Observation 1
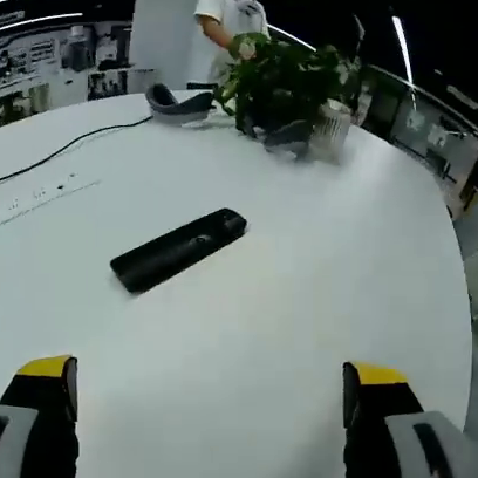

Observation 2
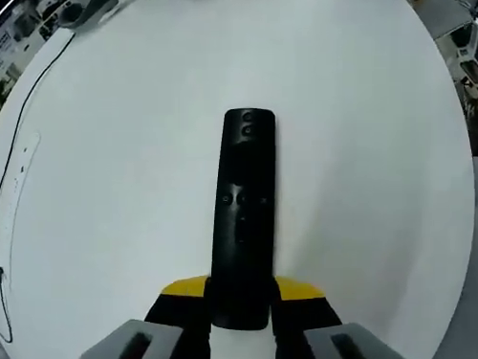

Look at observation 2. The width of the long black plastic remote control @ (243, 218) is 3.6 cm.
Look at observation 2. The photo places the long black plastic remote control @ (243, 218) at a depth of 11.4 cm.
